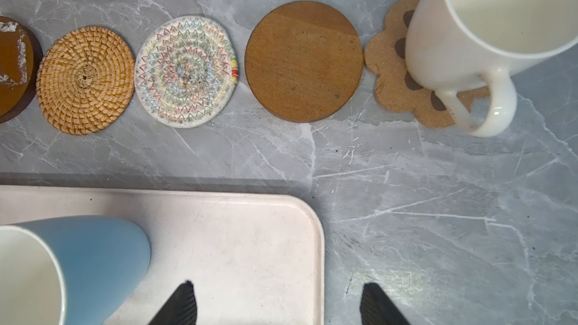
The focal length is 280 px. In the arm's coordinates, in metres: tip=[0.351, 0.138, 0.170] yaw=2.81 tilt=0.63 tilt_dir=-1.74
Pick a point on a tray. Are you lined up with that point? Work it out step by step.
Tray: at (241, 244)
Where the gripper would land, going straight down: (301, 227)
Gap right in the picture ≈ -0.053 m
Gap up in the picture ≈ -0.014 m
Picture right, in the arm's axes = (cos(yaw), sin(yaw)) = (cos(2.81), sin(2.81)) = (-0.946, 0.326)
Picture up, in the arm's axes = (-sin(yaw), cos(yaw)) = (-0.326, -0.946)
Move = gap right * picture right + gap up * picture up = -0.053 * (-0.946, 0.326) + (-0.014) * (-0.326, -0.946) = (0.055, -0.004) m
Target = tip + move = (0.351, 0.138) + (0.055, -0.004) = (0.406, 0.134) m
Length of the move = sqrt(0.055^2 + (-0.004)^2) = 0.055 m
Lined up (within 0.02 m)? 0.055 >= 0.02, so no
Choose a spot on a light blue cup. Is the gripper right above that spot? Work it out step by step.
Light blue cup: at (35, 281)
Where the gripper would land, going straight down: (301, 227)
Gap right in the picture ≈ -0.195 m
Gap up in the picture ≈ -0.031 m
Picture right, in the arm's axes = (cos(yaw), sin(yaw)) = (cos(2.81), sin(2.81)) = (-0.946, 0.326)
Picture up, in the arm's axes = (-sin(yaw), cos(yaw)) = (-0.326, -0.946)
Move = gap right * picture right + gap up * picture up = -0.195 * (-0.946, 0.326) + (-0.031) * (-0.326, -0.946) = (0.195, -0.034) m
Target = tip + move = (0.351, 0.138) + (0.195, -0.034) = (0.546, 0.104) m
Length of the move = sqrt(0.195^2 + (-0.034)^2) = 0.198 m
Lined up (within 0.02 m)? 0.198 >= 0.02, so no
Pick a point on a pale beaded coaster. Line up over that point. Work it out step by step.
Pale beaded coaster: at (186, 63)
Where the gripper would land, going straight down: (301, 227)
Gap right in the picture ≈ -0.109 m
Gap up in the picture ≈ 0.145 m
Picture right, in the arm's axes = (cos(yaw), sin(yaw)) = (cos(2.81), sin(2.81)) = (-0.946, 0.326)
Picture up, in the arm's axes = (-sin(yaw), cos(yaw)) = (-0.326, -0.946)
Move = gap right * picture right + gap up * picture up = -0.109 * (-0.946, 0.326) + 0.145 * (-0.326, -0.946) = (0.056, -0.173) m
Target = tip + move = (0.351, 0.138) + (0.056, -0.173) = (0.407, -0.035) m
Length of the move = sqrt(0.056^2 + (-0.173)^2) = 0.182 m
Lined up already (within 0.02 m)? 0.182 >= 0.02, so no
